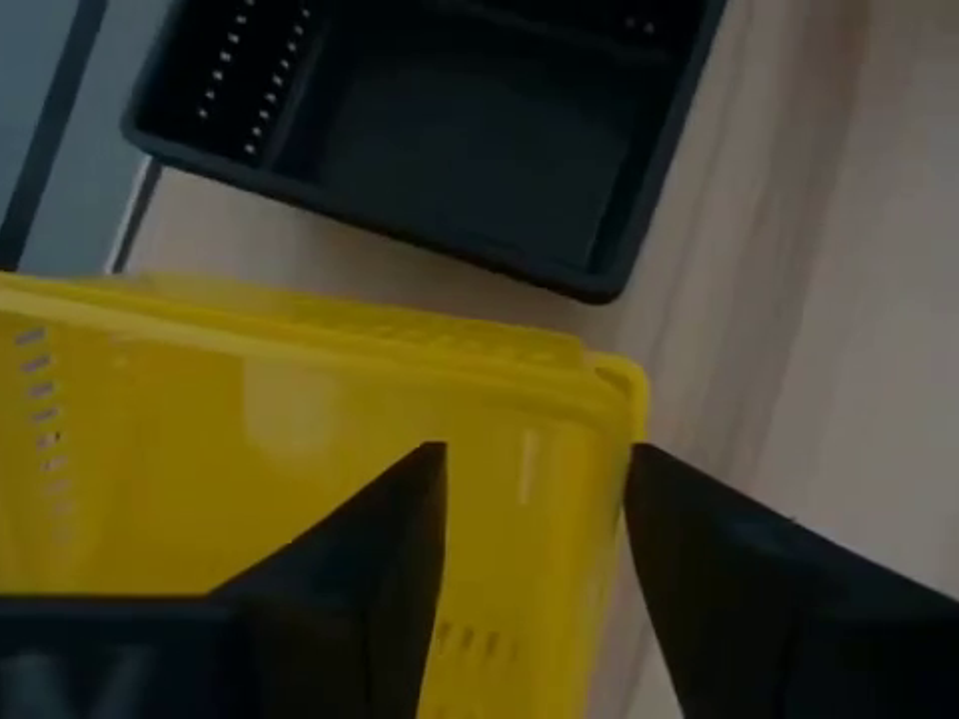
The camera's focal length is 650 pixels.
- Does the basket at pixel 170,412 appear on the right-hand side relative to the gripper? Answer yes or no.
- no
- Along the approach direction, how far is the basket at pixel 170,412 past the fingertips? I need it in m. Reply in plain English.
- The forward offset of the basket at pixel 170,412 from the gripper's fingertips along the approach axis is 0.070 m.
